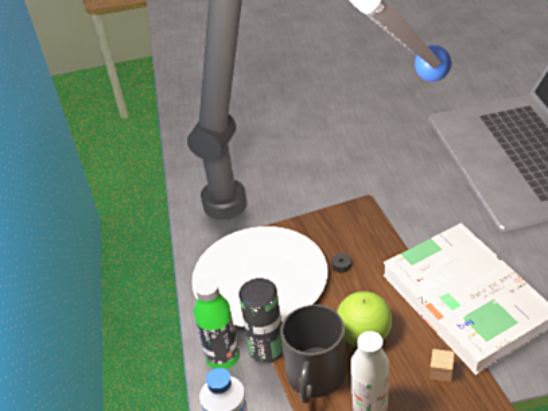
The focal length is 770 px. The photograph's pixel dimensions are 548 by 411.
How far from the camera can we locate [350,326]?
1080 millimetres

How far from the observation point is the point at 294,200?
1.374 meters

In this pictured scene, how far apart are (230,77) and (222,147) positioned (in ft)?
0.407

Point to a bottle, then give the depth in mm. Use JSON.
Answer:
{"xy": [370, 377], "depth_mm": 962}

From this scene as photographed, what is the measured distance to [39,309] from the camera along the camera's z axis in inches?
65.41

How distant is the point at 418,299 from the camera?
1.146 metres

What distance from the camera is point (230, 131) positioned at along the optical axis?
4.157 ft

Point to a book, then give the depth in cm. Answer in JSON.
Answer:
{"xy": [470, 297], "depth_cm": 113.3}

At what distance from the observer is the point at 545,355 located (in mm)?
1079

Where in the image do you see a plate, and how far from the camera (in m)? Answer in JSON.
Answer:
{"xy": [265, 259], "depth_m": 1.268}

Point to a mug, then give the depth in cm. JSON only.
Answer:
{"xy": [314, 337], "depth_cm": 111.0}

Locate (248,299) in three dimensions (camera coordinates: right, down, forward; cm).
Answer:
(-3.3, 12.6, 103.7)

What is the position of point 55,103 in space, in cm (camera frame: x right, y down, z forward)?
(-60.1, -28.4, 226.2)

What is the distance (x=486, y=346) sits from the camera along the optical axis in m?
1.064

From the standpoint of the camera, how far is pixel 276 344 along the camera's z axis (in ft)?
3.600

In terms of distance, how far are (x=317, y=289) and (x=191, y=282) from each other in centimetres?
20.6

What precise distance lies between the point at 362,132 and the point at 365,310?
0.514m
